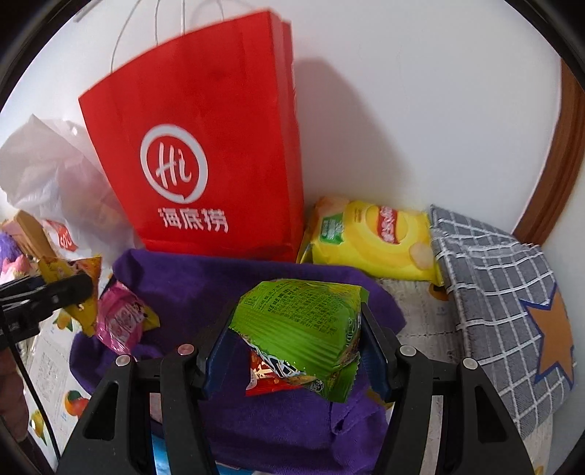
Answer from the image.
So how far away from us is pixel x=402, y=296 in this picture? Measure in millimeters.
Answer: 246
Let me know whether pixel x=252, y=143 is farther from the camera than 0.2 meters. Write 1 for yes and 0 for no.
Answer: 0
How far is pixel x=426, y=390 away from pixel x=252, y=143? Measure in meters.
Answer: 0.179
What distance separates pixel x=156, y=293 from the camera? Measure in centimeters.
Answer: 25.9
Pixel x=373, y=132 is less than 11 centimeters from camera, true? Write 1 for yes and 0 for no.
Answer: 0
